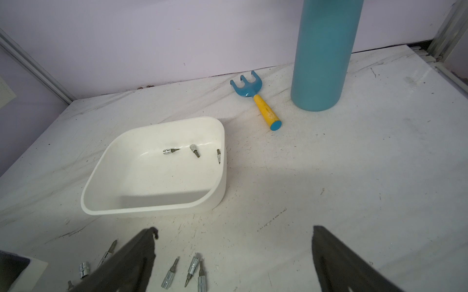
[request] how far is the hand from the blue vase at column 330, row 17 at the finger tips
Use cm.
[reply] 28.8
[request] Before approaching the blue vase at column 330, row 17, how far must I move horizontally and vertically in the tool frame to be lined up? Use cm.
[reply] right 13.7; up 13.2
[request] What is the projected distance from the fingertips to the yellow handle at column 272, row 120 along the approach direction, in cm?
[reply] 25.3
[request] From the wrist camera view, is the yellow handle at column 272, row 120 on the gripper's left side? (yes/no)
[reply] No
